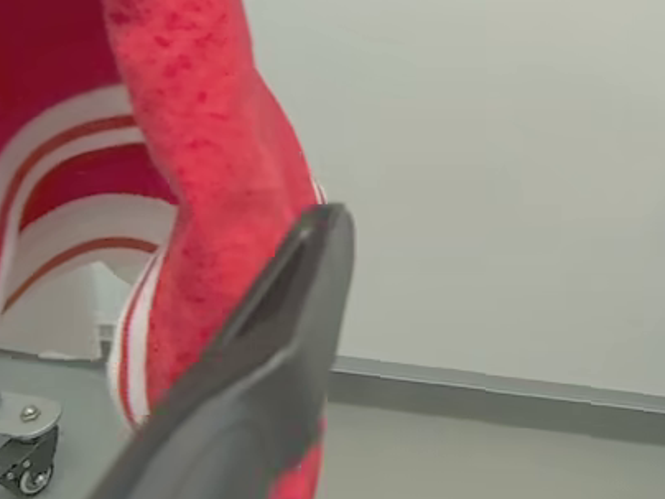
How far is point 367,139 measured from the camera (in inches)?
26.55

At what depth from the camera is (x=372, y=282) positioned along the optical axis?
74.9cm

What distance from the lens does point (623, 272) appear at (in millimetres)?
668

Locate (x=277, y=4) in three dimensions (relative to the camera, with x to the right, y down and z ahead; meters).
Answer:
(-0.043, -0.192, 0.635)

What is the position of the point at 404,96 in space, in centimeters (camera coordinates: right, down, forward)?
(5.8, -12.3, 64.5)

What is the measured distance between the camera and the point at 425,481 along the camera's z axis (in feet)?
2.51

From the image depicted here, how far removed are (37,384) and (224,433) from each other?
35.13 inches

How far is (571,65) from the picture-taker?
23.21 inches

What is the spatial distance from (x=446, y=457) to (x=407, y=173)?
28.6 centimetres

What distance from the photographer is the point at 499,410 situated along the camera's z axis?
2.694ft

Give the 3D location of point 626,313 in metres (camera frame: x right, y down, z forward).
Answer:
(0.258, 0.059, 0.688)

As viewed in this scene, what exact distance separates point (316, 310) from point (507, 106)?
1.826 ft

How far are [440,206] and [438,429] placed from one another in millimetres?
251

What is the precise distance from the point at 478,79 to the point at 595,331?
25.7 centimetres

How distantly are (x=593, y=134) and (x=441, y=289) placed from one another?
0.20 m

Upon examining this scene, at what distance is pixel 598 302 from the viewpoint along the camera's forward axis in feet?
2.27

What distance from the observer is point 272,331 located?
0.09 metres

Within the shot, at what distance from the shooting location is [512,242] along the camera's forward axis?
0.69 m
